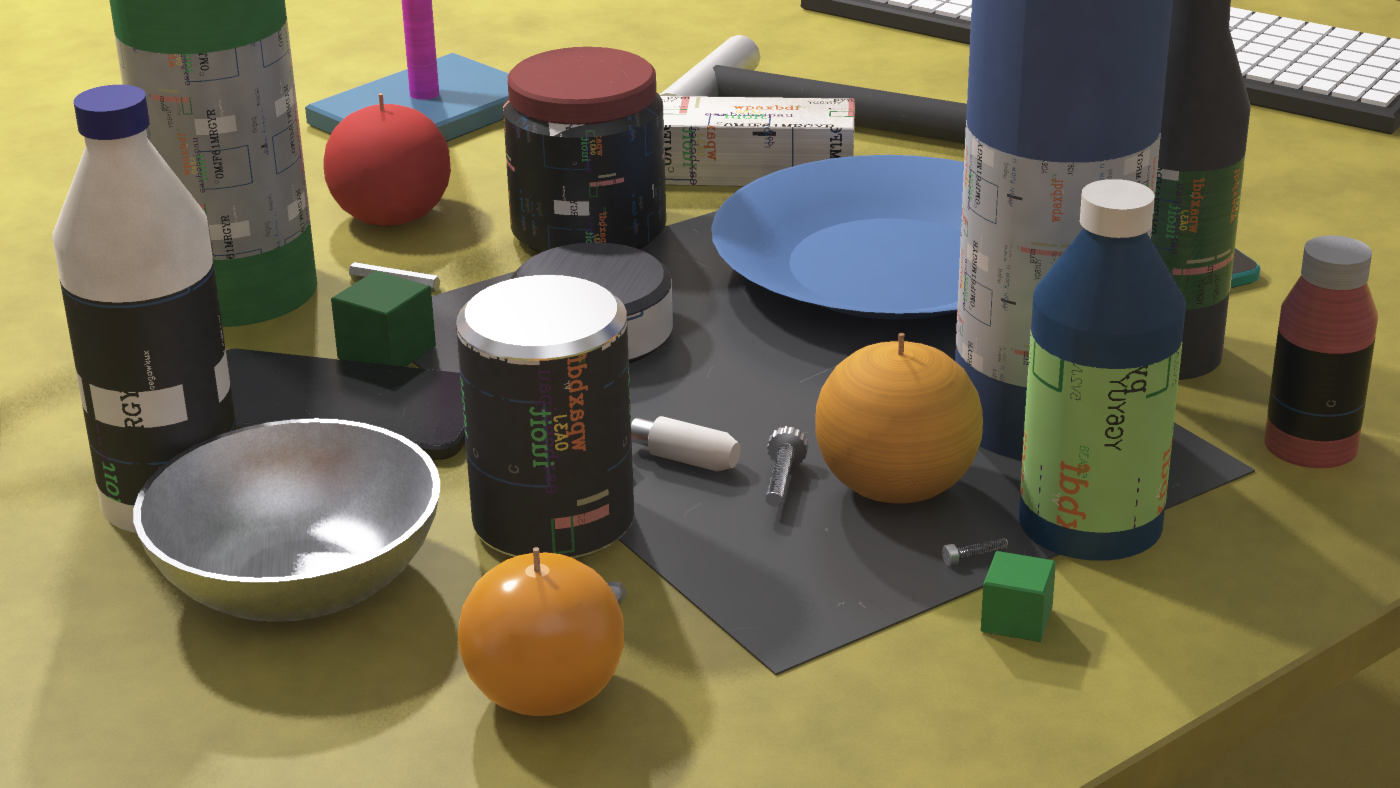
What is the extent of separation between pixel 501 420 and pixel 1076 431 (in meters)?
0.247

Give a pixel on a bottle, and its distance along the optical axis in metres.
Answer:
(1323, 357), 1.020 metres

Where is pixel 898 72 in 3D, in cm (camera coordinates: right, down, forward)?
(13.3, -21.6, 149.2)

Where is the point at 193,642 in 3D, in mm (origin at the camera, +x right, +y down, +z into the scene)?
(-215, 105, 944)

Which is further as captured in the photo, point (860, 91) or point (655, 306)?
point (860, 91)

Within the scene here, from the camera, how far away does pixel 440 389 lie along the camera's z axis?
1110 mm

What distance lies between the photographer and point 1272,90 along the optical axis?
4.658 feet

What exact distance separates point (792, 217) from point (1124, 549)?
36.2cm

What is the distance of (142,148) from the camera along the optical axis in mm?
952

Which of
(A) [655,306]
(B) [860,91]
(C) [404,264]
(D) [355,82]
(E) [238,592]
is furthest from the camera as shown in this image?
(D) [355,82]

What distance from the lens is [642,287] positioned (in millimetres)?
1144

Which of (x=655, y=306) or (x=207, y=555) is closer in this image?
(x=207, y=555)

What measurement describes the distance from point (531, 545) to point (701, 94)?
0.508 metres

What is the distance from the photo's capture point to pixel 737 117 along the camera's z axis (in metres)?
1.329

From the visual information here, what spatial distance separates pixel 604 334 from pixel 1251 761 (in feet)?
4.064

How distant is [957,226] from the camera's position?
1270mm

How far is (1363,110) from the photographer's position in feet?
4.560

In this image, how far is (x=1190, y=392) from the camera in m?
1.113

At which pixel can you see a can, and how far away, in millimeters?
(547, 415), 947 millimeters
